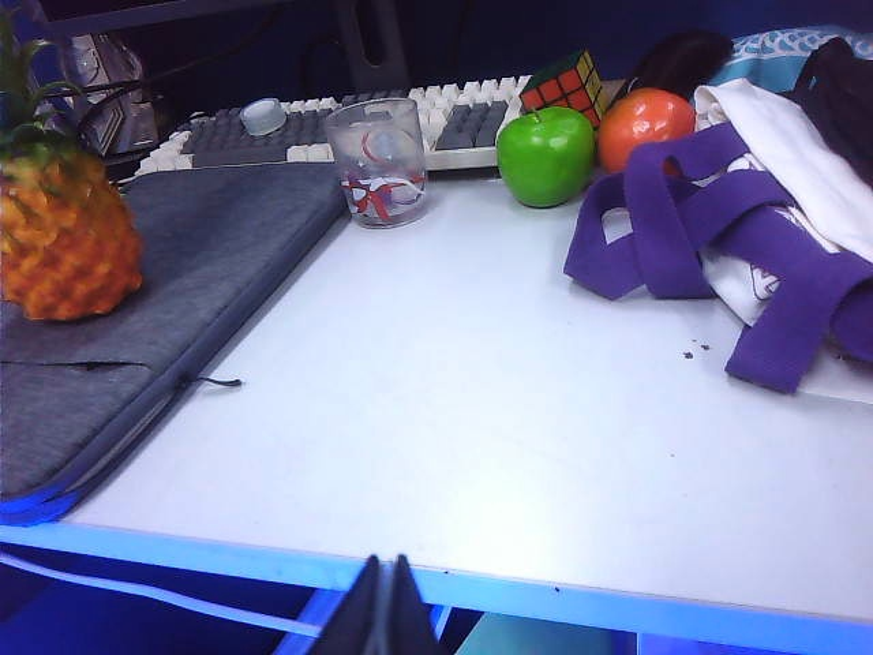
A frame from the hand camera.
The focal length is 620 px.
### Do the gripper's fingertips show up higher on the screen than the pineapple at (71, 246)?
No.

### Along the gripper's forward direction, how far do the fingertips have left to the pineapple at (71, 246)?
12.2 inches forward.

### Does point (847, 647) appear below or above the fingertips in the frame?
In the frame, point (847, 647) is below the fingertips.

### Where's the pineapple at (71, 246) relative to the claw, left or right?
Left, as far as I can tell.

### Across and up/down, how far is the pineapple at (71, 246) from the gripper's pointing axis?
Move the gripper 9.6 inches left and 3.5 inches down.

